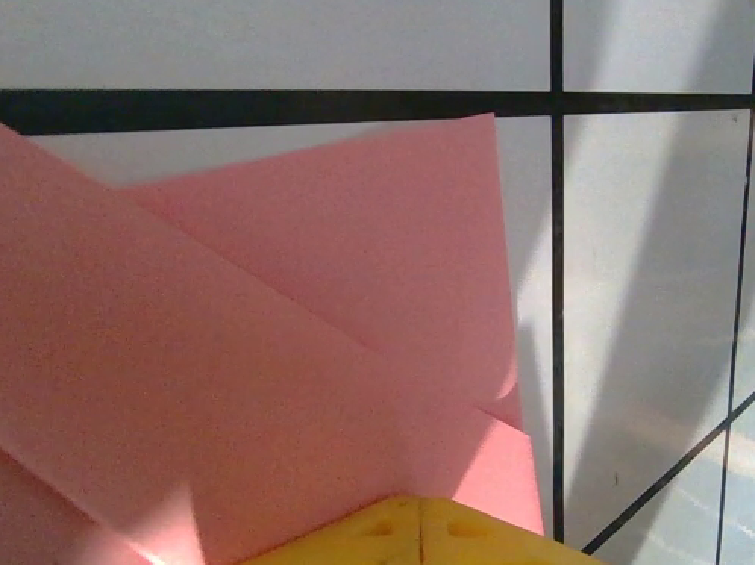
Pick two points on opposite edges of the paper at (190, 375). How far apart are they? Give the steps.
Real size ≈ 3.0 cm
Edges: (103, 523), (251, 274)
Size in pixels = √((251 − 103)² + (523 − 274)²) = 290 px
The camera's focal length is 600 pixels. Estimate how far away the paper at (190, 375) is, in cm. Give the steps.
Distance from the camera = focal length × real size ÷ size in pixels = 600 × 3.0 ÷ 290 = 6.2 cm
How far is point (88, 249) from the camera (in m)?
0.06
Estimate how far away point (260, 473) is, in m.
0.07
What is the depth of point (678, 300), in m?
0.15
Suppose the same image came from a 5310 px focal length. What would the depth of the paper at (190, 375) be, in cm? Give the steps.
Distance from the camera = focal length × real size ÷ size in pixels = 5310 × 3.0 ÷ 290 = 54.9 cm
